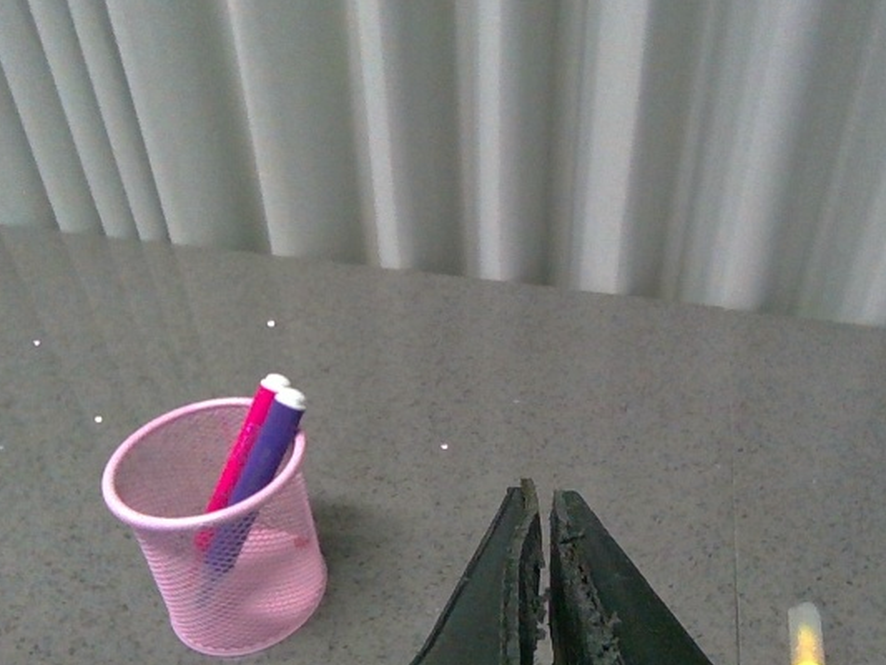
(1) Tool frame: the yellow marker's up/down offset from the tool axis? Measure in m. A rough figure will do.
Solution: down: 0.20
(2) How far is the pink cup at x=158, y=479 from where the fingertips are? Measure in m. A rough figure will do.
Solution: 0.28
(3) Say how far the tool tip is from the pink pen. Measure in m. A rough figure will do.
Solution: 0.24
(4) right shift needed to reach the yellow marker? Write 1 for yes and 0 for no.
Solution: 1
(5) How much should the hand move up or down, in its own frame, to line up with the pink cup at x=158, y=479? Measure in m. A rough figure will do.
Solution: down: 0.14
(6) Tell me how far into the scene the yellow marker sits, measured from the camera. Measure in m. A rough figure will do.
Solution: 0.32
